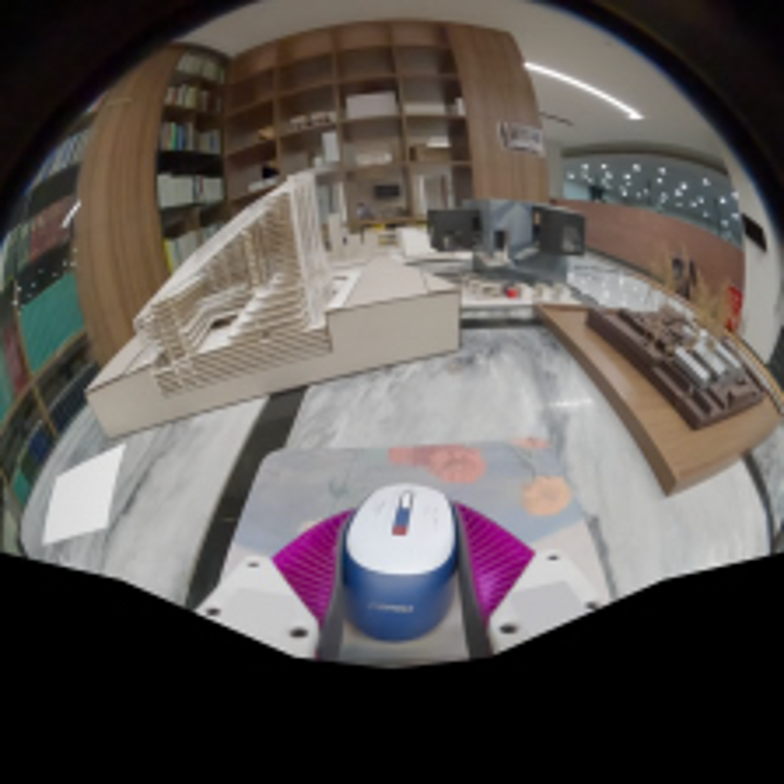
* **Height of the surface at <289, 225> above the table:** 0.193 metres.
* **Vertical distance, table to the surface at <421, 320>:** 0.054 metres.
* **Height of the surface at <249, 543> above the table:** 0.000 metres.
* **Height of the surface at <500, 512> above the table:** 0.000 metres.
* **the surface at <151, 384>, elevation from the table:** 0.060 metres.
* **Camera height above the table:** 0.191 metres.
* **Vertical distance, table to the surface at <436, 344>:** 0.017 metres.
